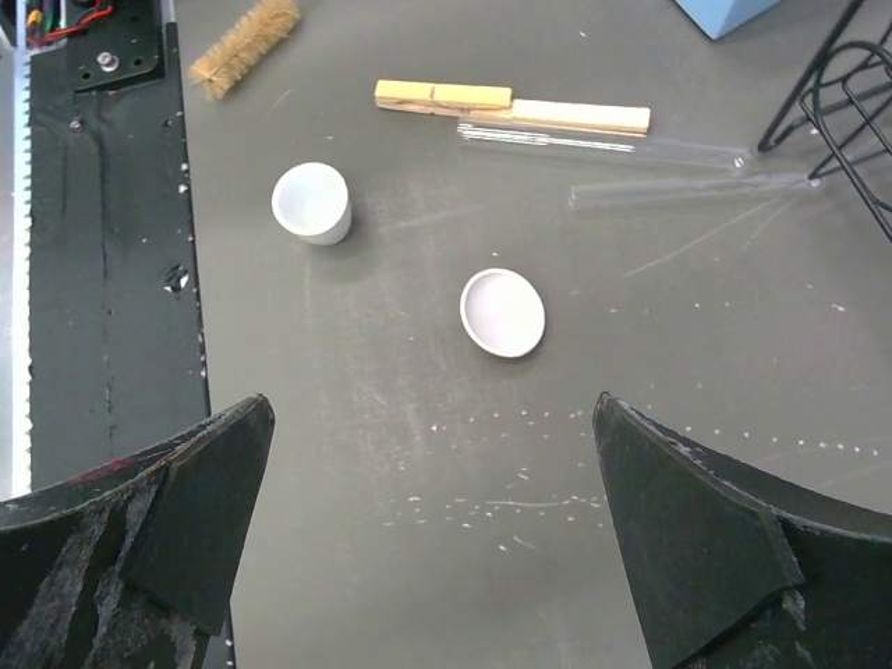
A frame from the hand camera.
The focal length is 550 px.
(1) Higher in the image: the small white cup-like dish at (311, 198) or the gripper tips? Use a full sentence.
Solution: The small white cup-like dish at (311, 198) is higher in the image.
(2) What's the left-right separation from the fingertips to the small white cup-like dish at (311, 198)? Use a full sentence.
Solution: The lateral move that lines the hand up with the small white cup-like dish at (311, 198) is 3.0 inches left.
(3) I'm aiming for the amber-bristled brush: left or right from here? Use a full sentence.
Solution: The amber-bristled brush is positioned to the gripper's left.
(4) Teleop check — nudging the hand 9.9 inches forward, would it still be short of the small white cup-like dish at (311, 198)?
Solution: No
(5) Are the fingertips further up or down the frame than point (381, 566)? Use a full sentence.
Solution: The fingertips are further up in the frame.
